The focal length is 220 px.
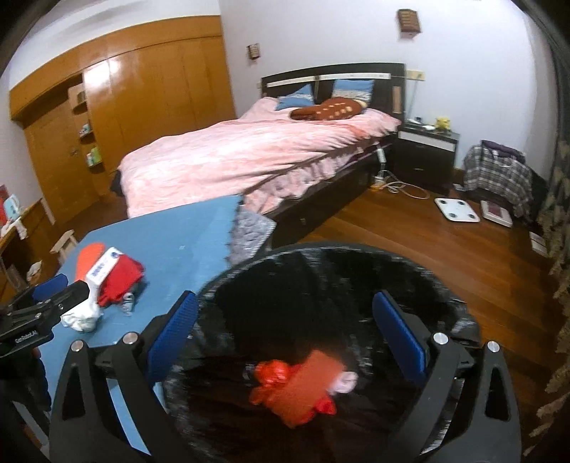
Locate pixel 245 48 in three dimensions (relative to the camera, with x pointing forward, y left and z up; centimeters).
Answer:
(230.4, 60.4, 272.7)

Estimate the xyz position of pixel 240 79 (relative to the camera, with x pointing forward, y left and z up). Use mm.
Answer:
(2751, 721, 2408)

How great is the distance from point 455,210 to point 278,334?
146.6cm

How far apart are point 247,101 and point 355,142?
251.5 centimetres

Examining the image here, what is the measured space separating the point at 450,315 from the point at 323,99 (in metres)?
2.290

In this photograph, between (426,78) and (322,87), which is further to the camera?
(322,87)

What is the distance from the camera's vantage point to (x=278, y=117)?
1760 millimetres

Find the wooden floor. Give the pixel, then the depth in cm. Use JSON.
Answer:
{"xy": [410, 249], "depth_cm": 97.8}

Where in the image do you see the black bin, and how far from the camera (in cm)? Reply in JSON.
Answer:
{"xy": [249, 271], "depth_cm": 29.9}

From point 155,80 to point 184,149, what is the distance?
233.8 cm

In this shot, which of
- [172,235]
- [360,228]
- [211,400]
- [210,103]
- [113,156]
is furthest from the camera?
[210,103]

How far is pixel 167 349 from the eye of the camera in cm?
7.1

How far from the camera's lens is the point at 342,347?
1.019 feet

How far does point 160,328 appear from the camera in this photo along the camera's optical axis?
73 mm

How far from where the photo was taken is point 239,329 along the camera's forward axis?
28.3 centimetres

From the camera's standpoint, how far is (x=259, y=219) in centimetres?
60.7

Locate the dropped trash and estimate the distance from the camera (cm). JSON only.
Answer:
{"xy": [303, 388], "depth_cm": 25.7}

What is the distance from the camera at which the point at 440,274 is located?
2.680ft

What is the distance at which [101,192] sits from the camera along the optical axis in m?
2.303

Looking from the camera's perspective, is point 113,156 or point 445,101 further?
point 113,156
